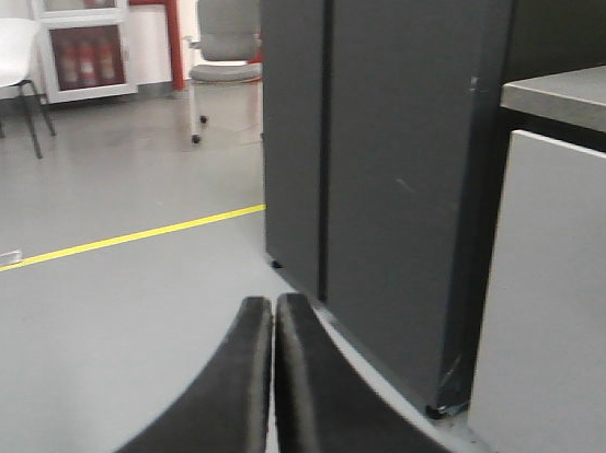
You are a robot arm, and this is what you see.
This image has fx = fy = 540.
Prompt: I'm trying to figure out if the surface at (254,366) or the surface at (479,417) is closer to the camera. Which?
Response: surface at (254,366)

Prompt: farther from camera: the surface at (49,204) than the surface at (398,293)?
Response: Yep.

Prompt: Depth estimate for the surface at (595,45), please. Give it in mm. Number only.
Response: 1095

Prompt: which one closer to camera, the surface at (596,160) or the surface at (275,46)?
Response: surface at (596,160)

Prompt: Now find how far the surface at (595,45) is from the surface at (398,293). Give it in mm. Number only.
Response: 673

